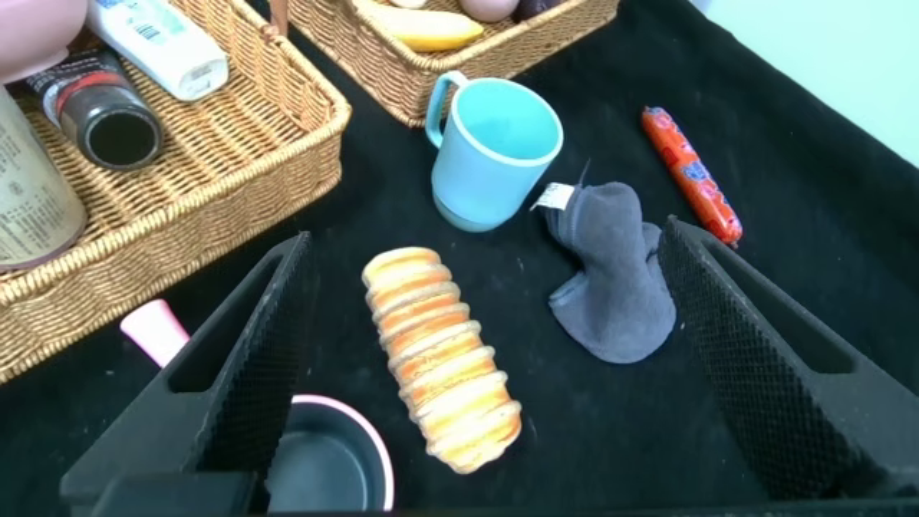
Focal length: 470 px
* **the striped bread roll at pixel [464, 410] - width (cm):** 5.7
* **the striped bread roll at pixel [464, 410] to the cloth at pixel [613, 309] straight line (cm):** 14.1
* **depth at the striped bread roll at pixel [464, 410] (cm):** 26.4
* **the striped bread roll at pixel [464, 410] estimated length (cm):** 14.0
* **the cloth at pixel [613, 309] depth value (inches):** 13.3
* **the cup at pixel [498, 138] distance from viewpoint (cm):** 35.7
